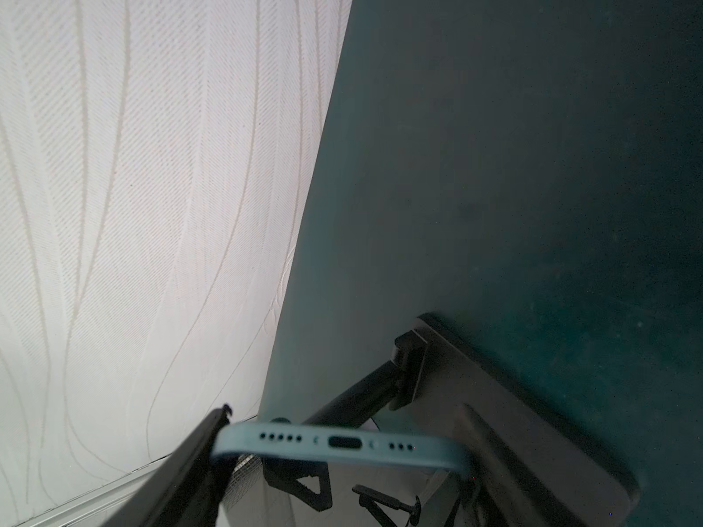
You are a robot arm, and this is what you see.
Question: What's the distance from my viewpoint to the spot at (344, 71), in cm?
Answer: Around 22.3 cm.

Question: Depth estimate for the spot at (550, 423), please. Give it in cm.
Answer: That's 13.4 cm.

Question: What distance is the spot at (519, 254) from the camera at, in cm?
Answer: 13.9 cm or so.

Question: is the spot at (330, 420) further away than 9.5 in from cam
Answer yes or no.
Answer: no

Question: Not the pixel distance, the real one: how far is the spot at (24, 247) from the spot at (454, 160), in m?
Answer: About 0.305 m apart.

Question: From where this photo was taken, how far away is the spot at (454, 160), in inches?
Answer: Approximately 6.2 in.

